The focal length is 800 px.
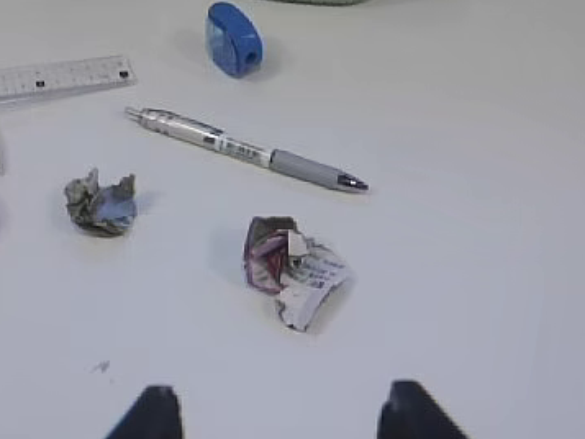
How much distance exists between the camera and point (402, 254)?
41.5 centimetres

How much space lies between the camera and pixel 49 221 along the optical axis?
426mm

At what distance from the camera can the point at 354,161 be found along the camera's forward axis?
1.497 ft

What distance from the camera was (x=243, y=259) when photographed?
0.410 meters

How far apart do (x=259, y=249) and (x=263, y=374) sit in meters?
0.059

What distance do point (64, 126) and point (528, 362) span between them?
288 millimetres

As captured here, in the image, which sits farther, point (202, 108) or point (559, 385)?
point (202, 108)

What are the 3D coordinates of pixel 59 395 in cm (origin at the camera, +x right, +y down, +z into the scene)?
(-10.6, 8.0, 36.3)

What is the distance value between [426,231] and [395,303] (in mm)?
50

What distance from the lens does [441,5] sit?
1.801 feet

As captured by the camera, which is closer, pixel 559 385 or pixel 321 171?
pixel 559 385

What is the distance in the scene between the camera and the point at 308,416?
357 mm

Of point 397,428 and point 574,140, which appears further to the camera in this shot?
point 574,140

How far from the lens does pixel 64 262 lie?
0.410 metres

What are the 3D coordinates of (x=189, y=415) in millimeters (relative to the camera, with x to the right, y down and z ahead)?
(-46, 88, 357)

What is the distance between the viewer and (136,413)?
0.341ft

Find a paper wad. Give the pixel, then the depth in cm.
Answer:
(292, 271), 39.2 cm

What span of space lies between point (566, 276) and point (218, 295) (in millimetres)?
175
